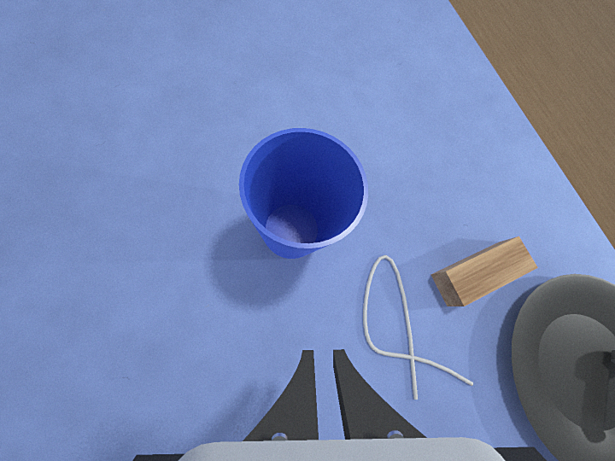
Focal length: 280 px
Prompt: Assess if the cup near [302, 190] is at a larger distance from the camera than the surface at [258, 7].
Response: no

Prompt: i need the depth for the plate near [568, 366]
Response: 281 millimeters

Prompt: The block near [483, 272] is how far from the surface at [540, 49]?
Response: 1934 millimeters

Prompt: Which is farther out, the surface at [427, 283] or the surface at [356, 165]?
Response: the surface at [427, 283]

Prompt: What depth would a depth sensor at the camera report for the surface at [372, 227]?
Response: 296 millimeters

Prompt: Compute the norm of the vector from the surface at [118, 189] to the cup near [302, 190].
Response: 177 millimeters

